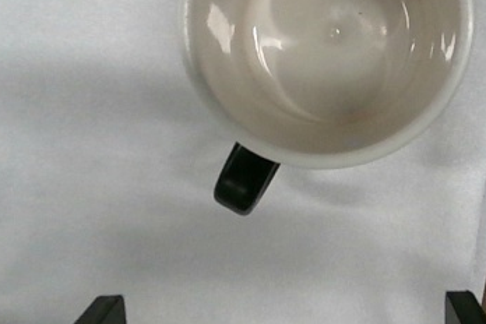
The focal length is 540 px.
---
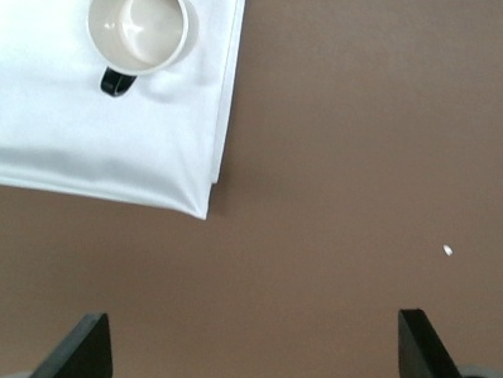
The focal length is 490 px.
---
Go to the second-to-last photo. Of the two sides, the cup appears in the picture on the right.
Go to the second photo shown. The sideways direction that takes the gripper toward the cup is left.
